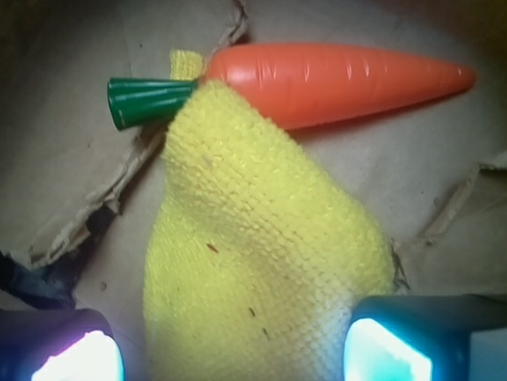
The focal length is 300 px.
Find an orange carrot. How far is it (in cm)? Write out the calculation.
Position in the image: (340, 81)
Edges: (339, 44), (342, 121)
Span in the image = √((342 − 339)² + (121 − 44)²) = 77 px
Actual span ≈ 2.6 cm
Distance from the camera = focal length × actual span / span in the image = 300 × 2.6 / 77 = 10.1 cm
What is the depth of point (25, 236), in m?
0.127
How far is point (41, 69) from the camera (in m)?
0.135
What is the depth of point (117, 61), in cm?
12.9
